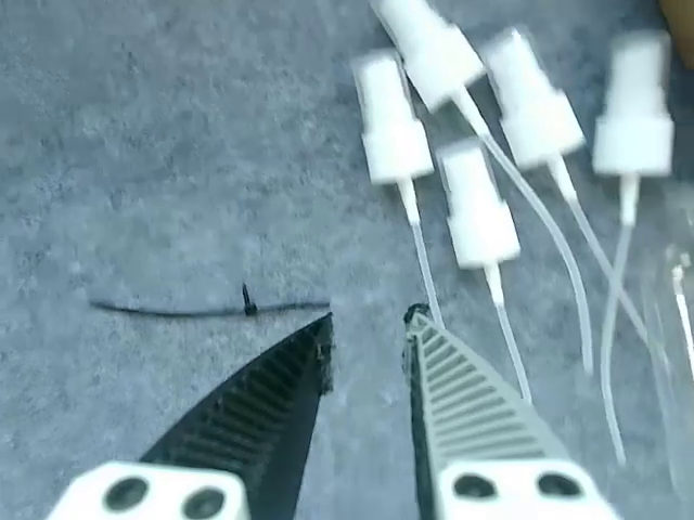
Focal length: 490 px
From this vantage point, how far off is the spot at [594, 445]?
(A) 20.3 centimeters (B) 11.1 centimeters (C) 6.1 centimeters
(A)

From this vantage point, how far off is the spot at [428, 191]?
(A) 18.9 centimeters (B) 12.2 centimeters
(A)

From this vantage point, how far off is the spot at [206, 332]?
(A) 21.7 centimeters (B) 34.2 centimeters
(A)

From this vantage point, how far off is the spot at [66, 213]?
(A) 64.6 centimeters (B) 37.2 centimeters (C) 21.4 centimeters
(C)

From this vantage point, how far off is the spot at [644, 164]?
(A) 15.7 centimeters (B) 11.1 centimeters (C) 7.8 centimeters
(A)

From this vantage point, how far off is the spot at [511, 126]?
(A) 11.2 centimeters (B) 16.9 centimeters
(B)

